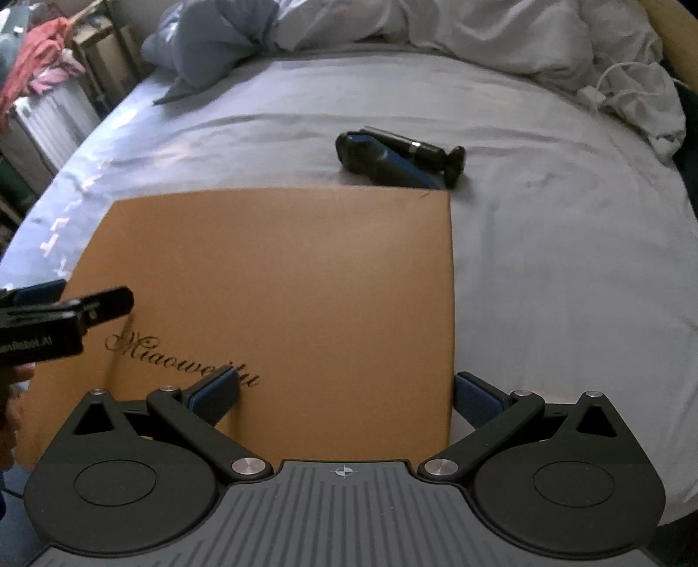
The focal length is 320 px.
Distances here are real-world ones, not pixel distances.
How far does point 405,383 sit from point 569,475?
0.284 ft

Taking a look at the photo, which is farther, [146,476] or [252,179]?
[252,179]

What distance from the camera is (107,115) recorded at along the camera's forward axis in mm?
959

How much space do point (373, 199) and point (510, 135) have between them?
14.87 inches

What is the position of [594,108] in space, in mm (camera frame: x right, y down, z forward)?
(512, -380, 444)

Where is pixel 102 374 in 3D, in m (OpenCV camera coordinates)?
(-0.135, 0.045, 0.141)

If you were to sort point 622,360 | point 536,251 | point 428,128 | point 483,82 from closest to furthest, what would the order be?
point 622,360
point 536,251
point 428,128
point 483,82

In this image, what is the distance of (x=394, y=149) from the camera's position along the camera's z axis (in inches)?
14.83

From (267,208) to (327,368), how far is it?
0.322ft

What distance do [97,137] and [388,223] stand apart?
0.962m

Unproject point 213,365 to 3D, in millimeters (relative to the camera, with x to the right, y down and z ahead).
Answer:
(-61, 33, 140)

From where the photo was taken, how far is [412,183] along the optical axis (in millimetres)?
336

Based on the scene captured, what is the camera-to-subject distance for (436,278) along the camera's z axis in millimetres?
150

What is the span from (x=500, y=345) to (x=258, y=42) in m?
0.847

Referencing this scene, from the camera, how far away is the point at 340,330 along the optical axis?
0.142 meters

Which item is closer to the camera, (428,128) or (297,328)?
(297,328)

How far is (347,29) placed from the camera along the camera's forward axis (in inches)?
22.33

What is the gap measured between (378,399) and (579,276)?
0.974ft

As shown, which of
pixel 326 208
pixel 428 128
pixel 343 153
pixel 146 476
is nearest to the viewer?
pixel 146 476

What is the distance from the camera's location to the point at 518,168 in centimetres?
37.3

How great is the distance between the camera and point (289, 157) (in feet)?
1.392

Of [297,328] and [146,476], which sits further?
[297,328]

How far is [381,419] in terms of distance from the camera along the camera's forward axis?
12.4 centimetres
